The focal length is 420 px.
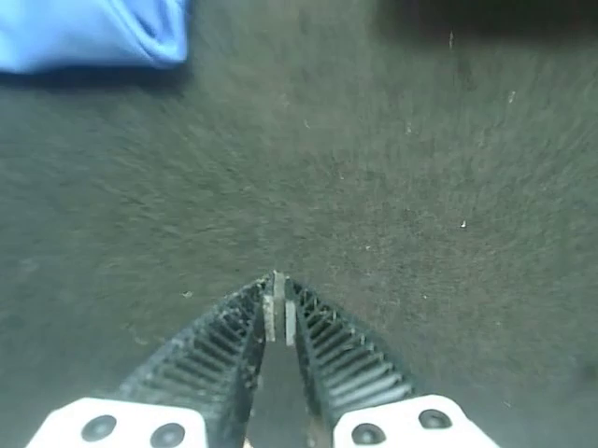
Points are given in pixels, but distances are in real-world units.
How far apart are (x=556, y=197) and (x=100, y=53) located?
171mm

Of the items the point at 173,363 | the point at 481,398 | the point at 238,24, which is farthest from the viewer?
the point at 481,398

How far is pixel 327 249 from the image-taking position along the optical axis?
0.539ft

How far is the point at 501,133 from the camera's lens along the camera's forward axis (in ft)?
0.514

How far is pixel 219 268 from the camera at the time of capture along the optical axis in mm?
163

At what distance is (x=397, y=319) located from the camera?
173 millimetres

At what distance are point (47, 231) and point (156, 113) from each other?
6.0 centimetres

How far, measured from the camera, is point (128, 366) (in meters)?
0.172

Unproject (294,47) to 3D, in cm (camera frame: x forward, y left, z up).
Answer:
(14.4, 0.0, 5.8)

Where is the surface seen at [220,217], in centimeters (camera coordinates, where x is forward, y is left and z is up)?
(15.8, 2.8, 0.0)

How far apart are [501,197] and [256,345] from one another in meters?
0.111

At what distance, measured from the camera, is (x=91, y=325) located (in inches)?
6.56

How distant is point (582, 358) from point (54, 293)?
21.9 centimetres

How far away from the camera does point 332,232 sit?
163mm

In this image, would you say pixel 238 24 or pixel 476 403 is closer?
pixel 238 24

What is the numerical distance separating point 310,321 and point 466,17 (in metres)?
0.116

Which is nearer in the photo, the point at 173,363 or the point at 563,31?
the point at 173,363

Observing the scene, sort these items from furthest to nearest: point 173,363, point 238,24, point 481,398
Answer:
point 481,398 > point 238,24 > point 173,363

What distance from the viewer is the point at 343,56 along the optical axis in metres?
0.146

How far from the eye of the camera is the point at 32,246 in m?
0.157

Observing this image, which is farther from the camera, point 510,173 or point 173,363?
point 510,173

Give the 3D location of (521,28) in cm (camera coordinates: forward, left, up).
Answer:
(14.8, -7.9, 6.6)

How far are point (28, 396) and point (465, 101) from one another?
8.15 inches
